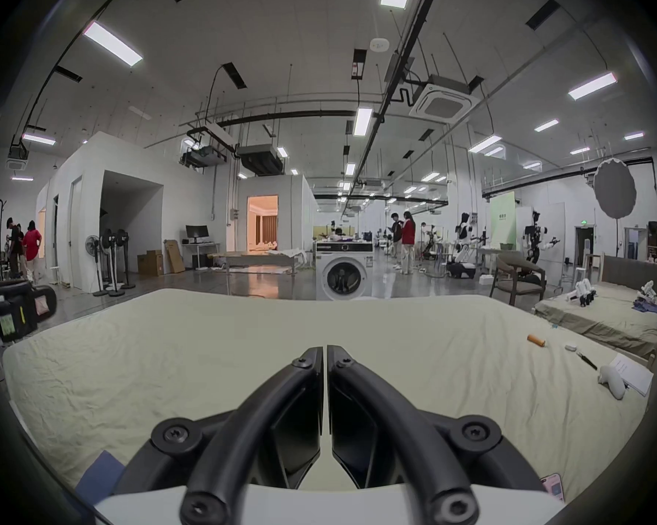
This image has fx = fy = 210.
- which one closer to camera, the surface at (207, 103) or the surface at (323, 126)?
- the surface at (207, 103)
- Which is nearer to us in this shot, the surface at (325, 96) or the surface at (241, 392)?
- the surface at (241, 392)
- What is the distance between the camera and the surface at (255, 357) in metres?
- about 0.51 meters
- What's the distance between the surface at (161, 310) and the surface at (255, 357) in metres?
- about 0.59 meters
